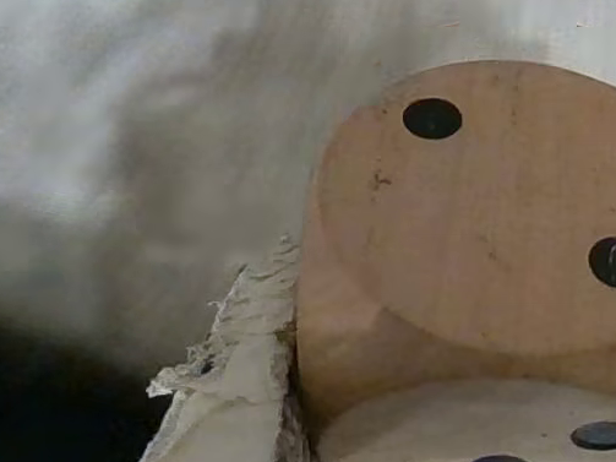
> distance camera pixel 272,194
(in meters) Return JSON.
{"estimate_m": 0.361}
> Tell me the distance from the camera to pixel 540,30. (in meters) Return JSON.
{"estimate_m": 0.270}
> Find the distance between pixel 48,210 and the camera. (in meters) Return JSON.
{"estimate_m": 0.411}
> Camera distance of pixel 77,96 (meters)? Return JSON.
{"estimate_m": 0.351}
> Could you check which is nearer to the camera, pixel 241,140 or pixel 52,292? Return JSON.
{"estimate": "pixel 241,140"}
> How far does pixel 187,50 lie from the point of view of this shot (meters)? Return JSON.
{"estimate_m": 0.319}
